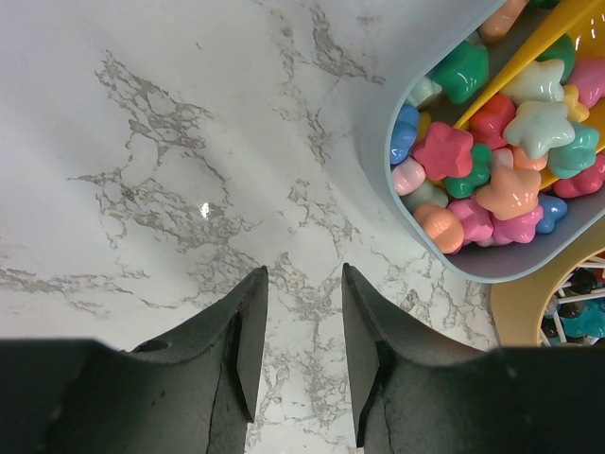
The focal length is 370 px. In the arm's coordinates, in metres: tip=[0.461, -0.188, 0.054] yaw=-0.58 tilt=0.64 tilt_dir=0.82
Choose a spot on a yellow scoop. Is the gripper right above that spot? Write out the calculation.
Yellow scoop: at (577, 18)
Where the gripper would land: (294, 245)
Offset right in the picture ≈ 0.097 m
Offset up in the picture ≈ 0.093 m
Picture right, in the arm's axes = (cos(yaw), sin(yaw)) = (cos(-0.58), sin(-0.58)) = (0.836, -0.548)
Picture up, in the arm's axes = (-sin(yaw), cos(yaw)) = (0.548, 0.836)
Move = offset right * picture right + offset up * picture up = 0.097 * (0.836, -0.548) + 0.093 * (0.548, 0.836) = (0.132, 0.025) m
Target = tip + move = (0.461, -0.188) + (0.132, 0.025) = (0.593, -0.163) m
Length of the move = sqrt(0.132^2 + 0.025^2) = 0.134 m
Lined up (within 0.02 m)? 0.134 >= 0.02, so no
